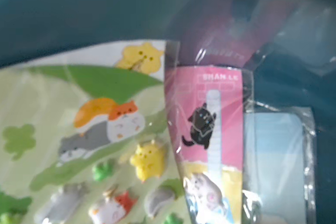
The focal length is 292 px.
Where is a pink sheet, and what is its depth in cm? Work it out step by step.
Location: (206, 119)
Endpoints: (180, 168), (242, 167)
Apparent size = √((242 − 180)² + (168 − 167)²) = 62 px
Real size ≈ 1.9 cm
Distance from the camera = focal length × real size ÷ apparent size = 292 × 1.9 ÷ 62 = 8.9 cm
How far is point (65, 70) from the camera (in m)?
0.07
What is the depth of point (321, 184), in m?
0.08
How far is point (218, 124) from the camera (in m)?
0.09
